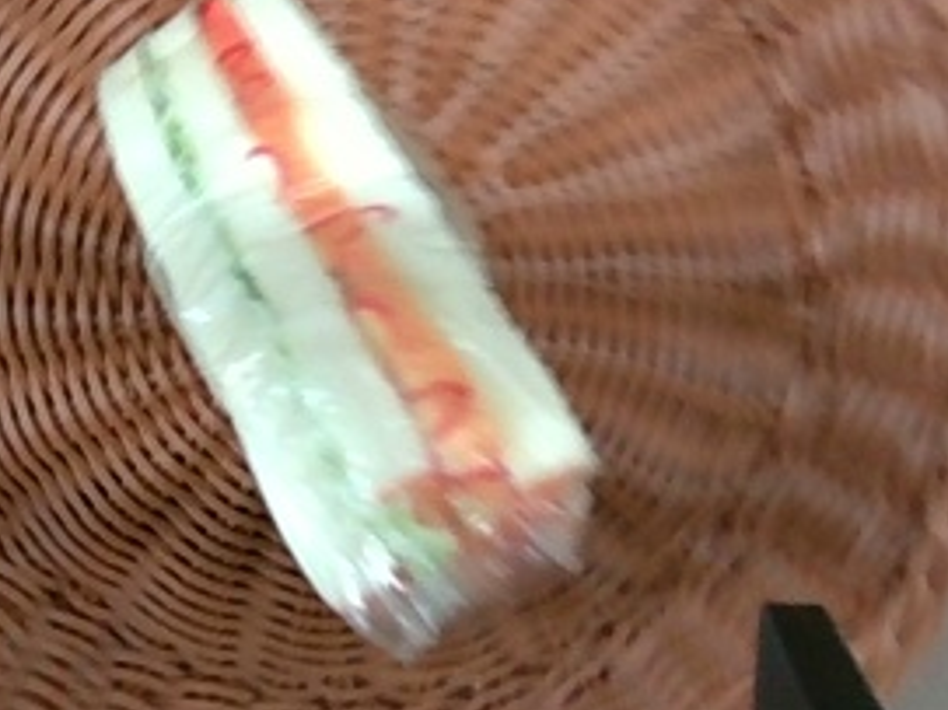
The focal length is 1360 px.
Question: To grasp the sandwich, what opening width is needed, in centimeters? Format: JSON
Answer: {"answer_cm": 5.2}

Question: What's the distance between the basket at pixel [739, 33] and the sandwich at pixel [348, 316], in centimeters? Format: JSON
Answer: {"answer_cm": 13.3}

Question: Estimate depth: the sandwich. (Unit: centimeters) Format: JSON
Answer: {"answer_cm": 22.9}

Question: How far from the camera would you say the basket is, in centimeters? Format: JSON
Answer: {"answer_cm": 31.5}

